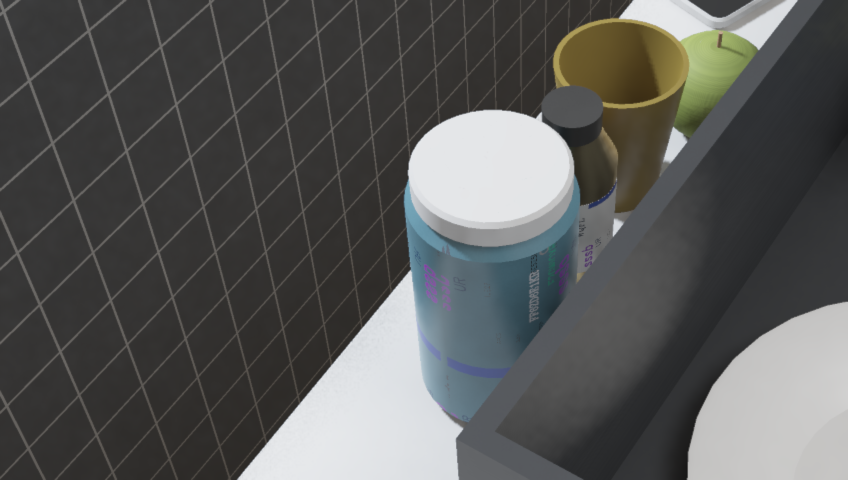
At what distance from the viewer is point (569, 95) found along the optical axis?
66.4cm

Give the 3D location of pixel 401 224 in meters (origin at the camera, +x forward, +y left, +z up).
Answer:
(1.477, 0.025, 0.017)

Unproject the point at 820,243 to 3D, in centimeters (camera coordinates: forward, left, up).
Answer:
(73.6, -21.6, -0.2)

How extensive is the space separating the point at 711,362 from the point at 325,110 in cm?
62.7

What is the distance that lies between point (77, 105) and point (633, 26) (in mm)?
413

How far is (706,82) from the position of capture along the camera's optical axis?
0.753 metres

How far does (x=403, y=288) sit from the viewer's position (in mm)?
736

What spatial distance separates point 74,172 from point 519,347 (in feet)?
1.530

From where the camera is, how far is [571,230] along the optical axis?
58.7 cm

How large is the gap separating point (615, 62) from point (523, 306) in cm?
20.8

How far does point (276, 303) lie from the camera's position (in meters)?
1.302

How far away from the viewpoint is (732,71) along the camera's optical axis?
75.3 cm

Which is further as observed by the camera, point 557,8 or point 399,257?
point 557,8

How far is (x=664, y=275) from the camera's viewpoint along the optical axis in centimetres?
57.7

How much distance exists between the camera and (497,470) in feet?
1.535

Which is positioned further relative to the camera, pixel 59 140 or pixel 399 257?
pixel 399 257

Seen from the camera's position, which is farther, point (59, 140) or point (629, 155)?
point (59, 140)
